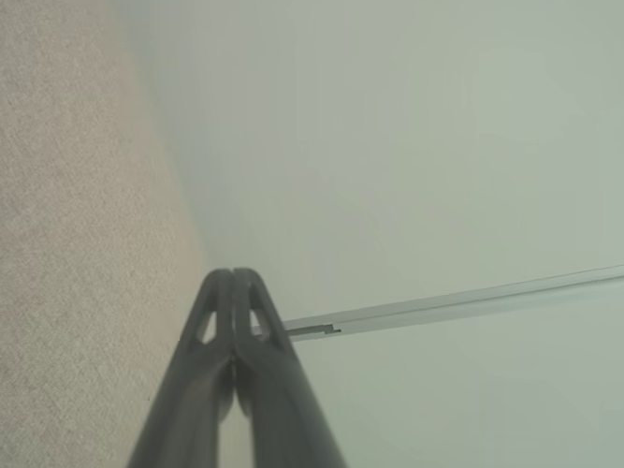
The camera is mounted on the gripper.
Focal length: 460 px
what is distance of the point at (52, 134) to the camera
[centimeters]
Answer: about 22.7cm
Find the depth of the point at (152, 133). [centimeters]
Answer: about 37.3cm
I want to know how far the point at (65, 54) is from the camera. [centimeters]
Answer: about 25.4cm
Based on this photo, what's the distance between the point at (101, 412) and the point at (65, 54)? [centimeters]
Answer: about 20.8cm
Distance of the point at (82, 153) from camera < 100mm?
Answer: nope
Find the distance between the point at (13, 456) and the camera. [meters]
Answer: about 0.175m
